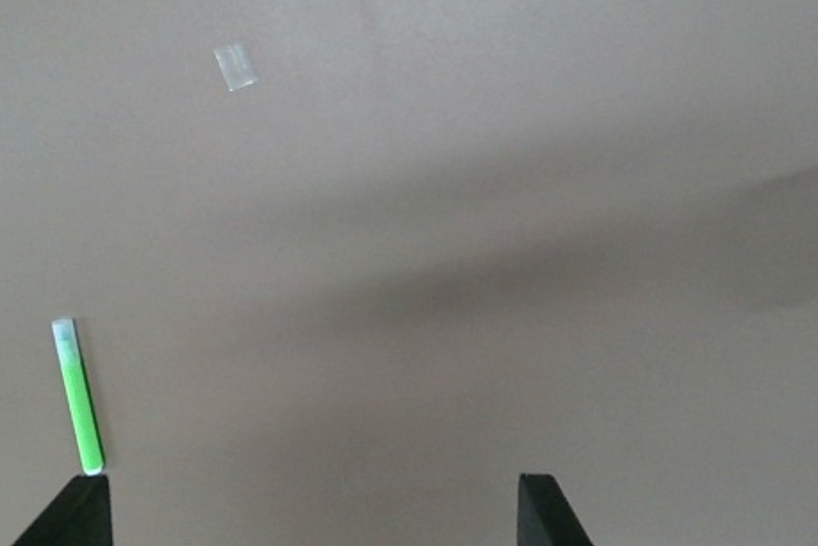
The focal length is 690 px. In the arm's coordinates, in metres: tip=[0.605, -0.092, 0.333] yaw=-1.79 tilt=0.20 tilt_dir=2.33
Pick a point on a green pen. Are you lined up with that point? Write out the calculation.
Green pen: pixel (66, 345)
Where the gripper would land: (399, 193)
Offset right in the image ≈ -0.262 m
Offset up in the image ≈ -0.121 m
Image right, in the arm's axes = (cos(yaw), sin(yaw)) = (cos(-1.79), sin(-1.79)) = (-0.217, -0.976)
Image up, in the arm's axes = (-sin(yaw), cos(yaw)) = (0.976, -0.217)
Move = offset right × image right + offset up × image up = -0.262 × (-0.217, -0.976) + (-0.121) × (0.976, -0.217) = (-0.061, 0.282) m
Goal = tip + move = (0.605, -0.092) + (-0.061, 0.282) = (0.544, 0.190) m
Length of the move = √((-0.061)² + 0.282²) = 0.289 m
Lined up (within 0.02 m)? 0.289 ≥ 0.02, so no
